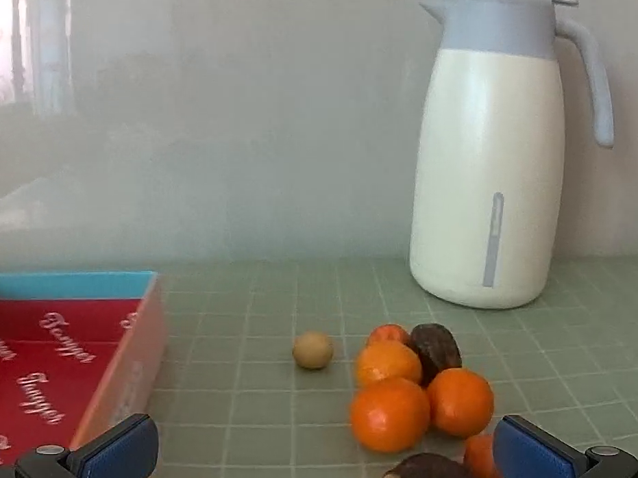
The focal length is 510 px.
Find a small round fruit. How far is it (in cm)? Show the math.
Pixel: (312, 350)
Edges: (292, 350), (334, 350)
Apparent span = 334 - 292 = 42 px
True span ~ 2.8 cm
Distance = focal length * true span / apparent span = 510 * 2.8 / 42 = 34.0 cm
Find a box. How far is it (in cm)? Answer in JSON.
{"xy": [6, 371], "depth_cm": 31.6}
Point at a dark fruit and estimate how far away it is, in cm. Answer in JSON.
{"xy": [436, 344], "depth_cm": 31.5}
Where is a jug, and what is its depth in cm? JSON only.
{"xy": [489, 179], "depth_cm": 36.9}
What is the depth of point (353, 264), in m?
0.50
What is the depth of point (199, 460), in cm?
26.2
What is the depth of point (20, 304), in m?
0.34
